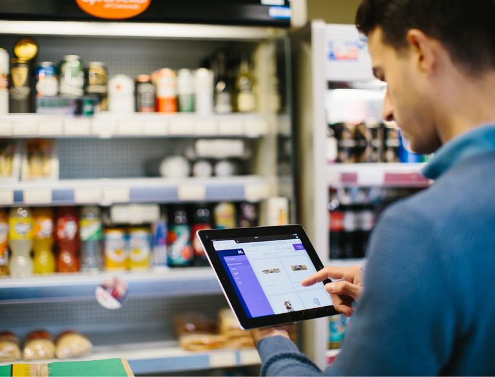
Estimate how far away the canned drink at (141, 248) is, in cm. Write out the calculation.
Endpoints: (140, 227), (139, 269)
Actual size ≈ 19.8 cm
Size in the image = √((140 − 139)² + (269 − 227)²) = 42 px
Focal length ≈ 570 px
Distance from the camera = focal length × actual size / size in the image = 570 × 19.8 / 42 = 268.7 cm
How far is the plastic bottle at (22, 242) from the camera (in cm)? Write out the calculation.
Endpoints: (20, 207), (21, 277)
Actual size ≈ 31.1 cm
Size in the image = √((21 − 20)² + (277 − 207)²) = 70 px
Distance from the camera = focal length × actual size / size in the image = 570 × 31.1 / 70 = 253.2 cm
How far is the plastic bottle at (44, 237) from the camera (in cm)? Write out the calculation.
Endpoints: (42, 208), (44, 274)
Actual size ≈ 30.0 cm
Size in the image = √((44 − 42)² + (274 − 208)²) = 66 px
Distance from the camera = focal length × actual size / size in the image = 570 × 30.0 / 66 = 259.1 cm
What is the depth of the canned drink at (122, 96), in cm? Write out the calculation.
Endpoints: (121, 74), (121, 113)
Actual size ≈ 18.0 cm
Size in the image = 113 − 74 = 39 px
Distance from the camera = focal length × actual size / size in the image = 570 × 18.0 / 39 = 263.1 cm
